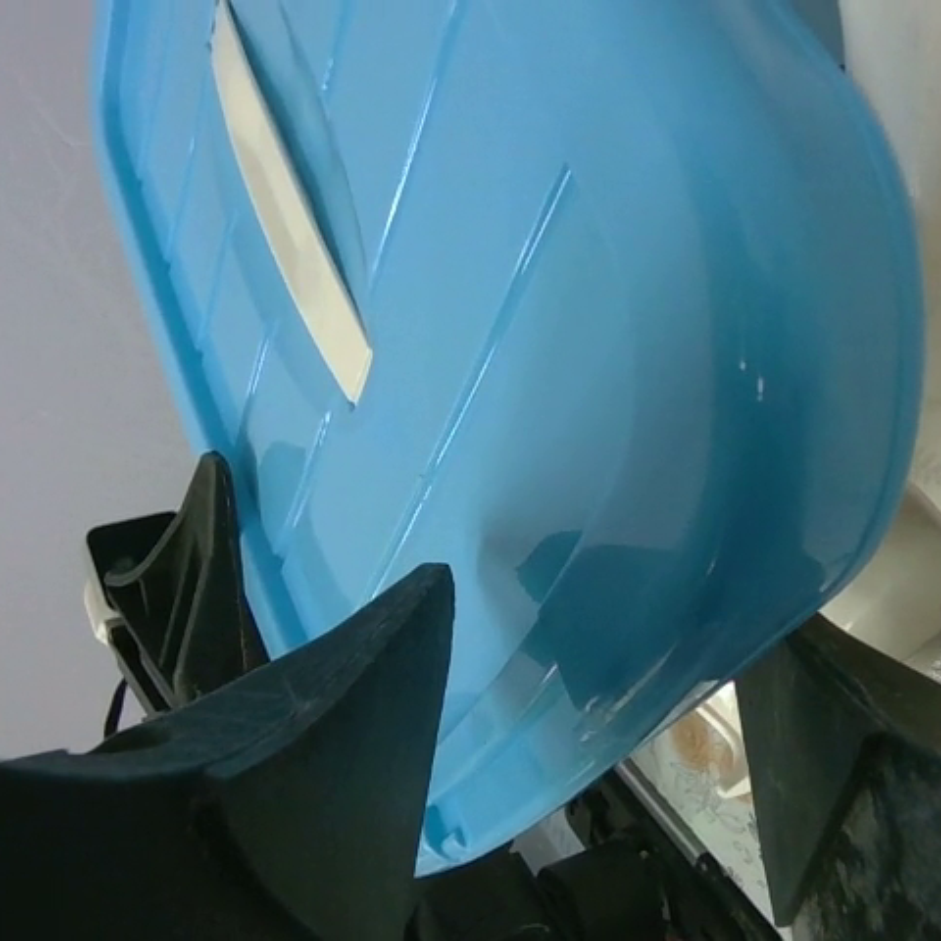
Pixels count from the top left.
Looking down the gripper's axis, the fingertips are behind the lid near [532, 285] by 2.5 centimeters.
Laterally, the lid near [532, 285] lies away from the gripper tips by 0.9 centimeters left.
